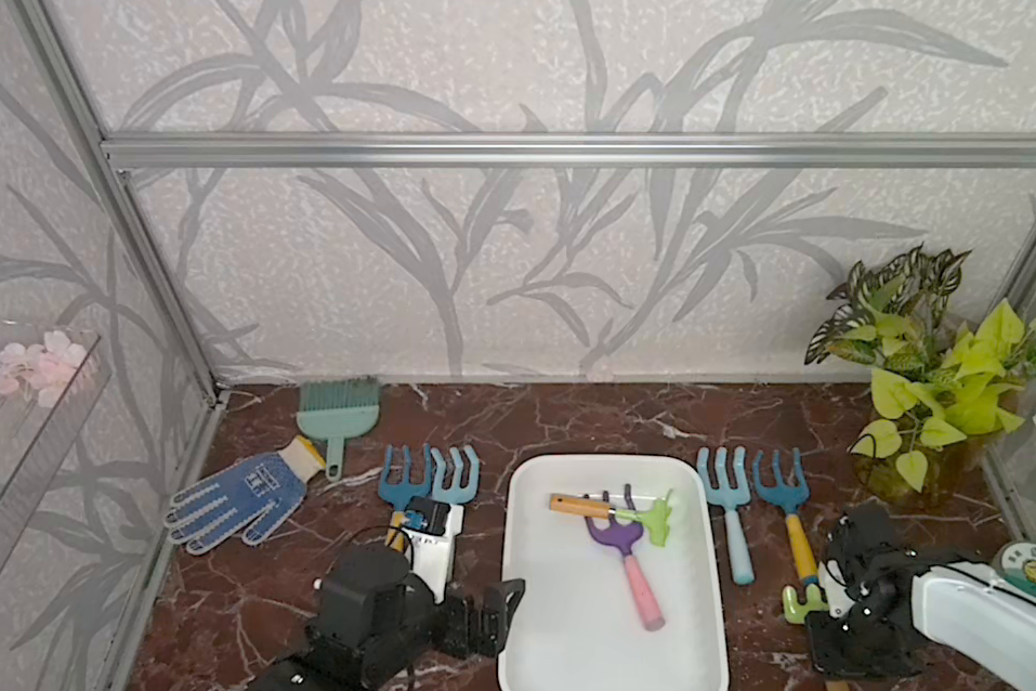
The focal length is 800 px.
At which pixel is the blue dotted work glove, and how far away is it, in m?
(253, 491), 1.097 m
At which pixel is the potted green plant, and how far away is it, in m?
(942, 386), 0.908 m
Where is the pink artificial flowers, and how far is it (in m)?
(41, 369), 0.782 m
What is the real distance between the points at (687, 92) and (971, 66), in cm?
32.2
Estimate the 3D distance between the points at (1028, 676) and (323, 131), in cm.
90.7
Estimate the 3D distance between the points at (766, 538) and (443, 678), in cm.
45.5
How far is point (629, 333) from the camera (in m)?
1.214
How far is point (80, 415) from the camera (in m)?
0.751
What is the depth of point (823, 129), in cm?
96.9
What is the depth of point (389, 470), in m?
1.120
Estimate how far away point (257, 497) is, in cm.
108.8
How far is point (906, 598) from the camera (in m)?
0.662
